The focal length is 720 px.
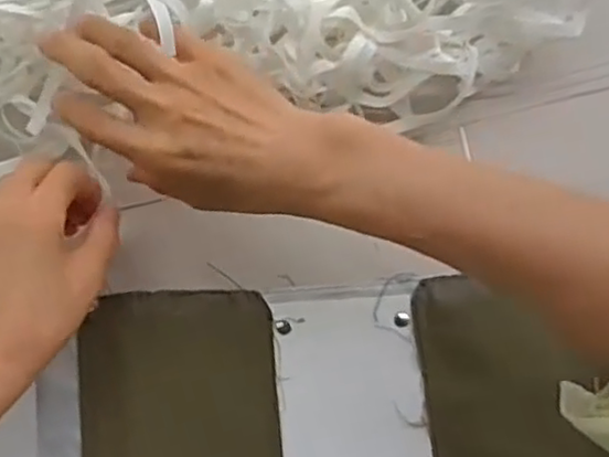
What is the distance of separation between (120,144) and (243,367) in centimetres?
15.6

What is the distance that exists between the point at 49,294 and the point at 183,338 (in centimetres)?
11.1

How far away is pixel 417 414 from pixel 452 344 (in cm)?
5.0

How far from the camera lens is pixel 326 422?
1.434 feet

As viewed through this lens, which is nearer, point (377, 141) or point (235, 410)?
point (377, 141)

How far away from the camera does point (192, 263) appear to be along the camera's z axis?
0.46 m

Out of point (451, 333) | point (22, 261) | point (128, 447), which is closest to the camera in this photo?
point (22, 261)

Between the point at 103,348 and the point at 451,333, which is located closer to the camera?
the point at 103,348

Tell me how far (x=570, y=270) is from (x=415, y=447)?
16.4 cm

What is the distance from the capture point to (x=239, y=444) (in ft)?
1.40

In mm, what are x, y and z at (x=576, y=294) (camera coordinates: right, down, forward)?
(115, 30, 334)

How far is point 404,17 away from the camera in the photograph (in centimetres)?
47.9

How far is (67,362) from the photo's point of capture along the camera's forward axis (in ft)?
1.36

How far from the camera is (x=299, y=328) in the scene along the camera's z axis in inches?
17.92

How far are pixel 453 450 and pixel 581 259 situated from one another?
167 millimetres

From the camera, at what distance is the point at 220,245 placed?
1.512 feet

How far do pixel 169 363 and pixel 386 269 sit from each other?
15.2 cm

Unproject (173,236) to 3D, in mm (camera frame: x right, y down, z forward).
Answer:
(-83, 5, 453)

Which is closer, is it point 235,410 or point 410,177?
point 410,177

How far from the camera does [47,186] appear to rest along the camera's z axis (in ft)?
1.22

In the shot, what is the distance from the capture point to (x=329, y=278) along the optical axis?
475 millimetres

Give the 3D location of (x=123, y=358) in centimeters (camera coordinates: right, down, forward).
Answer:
(-11.1, 7.9, 42.4)

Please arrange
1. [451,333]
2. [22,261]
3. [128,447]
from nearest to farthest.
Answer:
1. [22,261]
2. [128,447]
3. [451,333]
